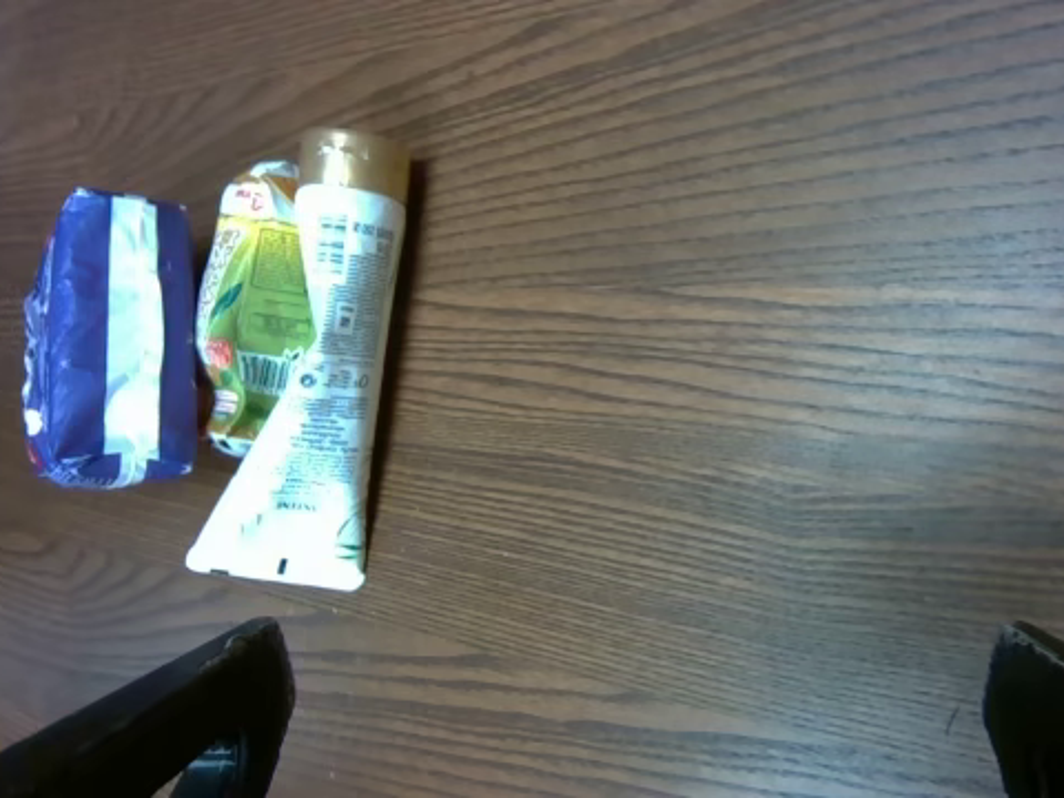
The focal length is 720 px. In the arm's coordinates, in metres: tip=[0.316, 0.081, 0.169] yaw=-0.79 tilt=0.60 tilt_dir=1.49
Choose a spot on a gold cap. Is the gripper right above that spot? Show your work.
Gold cap: pixel (353, 158)
Spot straight below the gripper: (839, 502)
Offset right in the picture: about -0.199 m
Offset up in the picture: about 0.141 m
Picture right, in the arm's axes = (cos(yaw), sin(yaw)) = (cos(-0.79), sin(-0.79)) = (0.704, -0.710)
Picture up, in the arm's axes = (-sin(yaw), cos(yaw)) = (0.710, 0.704)
Move = offset right * picture right + offset up * picture up = -0.199 * (0.704, -0.710) + 0.141 * (0.710, 0.704) = (-0.040, 0.241) m
New position = tip + move = (0.316, 0.081) + (-0.040, 0.241) = (0.276, 0.322) m
Distance to move = sqrt((-0.040)^2 + 0.241^2) = 0.244 m
Lined up (within 0.02 m)? 0.244 >= 0.02, so no
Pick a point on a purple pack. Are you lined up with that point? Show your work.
Purple pack: pixel (111, 377)
Spot straight below the gripper: (839, 502)
Offset right in the picture: about -0.304 m
Offset up in the picture: about 0.045 m
Picture right, in the arm's axes = (cos(yaw), sin(yaw)) = (cos(-0.79), sin(-0.79)) = (0.704, -0.710)
Picture up, in the arm's axes = (-sin(yaw), cos(yaw)) = (0.710, 0.704)
Move = offset right * picture right + offset up * picture up = -0.304 * (0.704, -0.710) + 0.045 * (0.710, 0.704) = (-0.182, 0.248) m
New position = tip + move = (0.316, 0.081) + (-0.182, 0.248) = (0.134, 0.329) m
Distance to move = sqrt((-0.182)^2 + 0.248^2) = 0.308 m
Lined up (within 0.02 m)? 0.308 >= 0.02, so no
